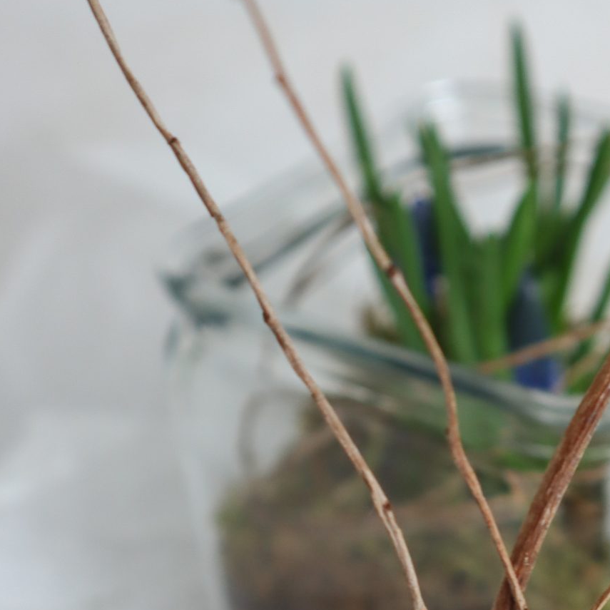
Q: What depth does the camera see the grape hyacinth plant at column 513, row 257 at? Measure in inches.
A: 21.1 in
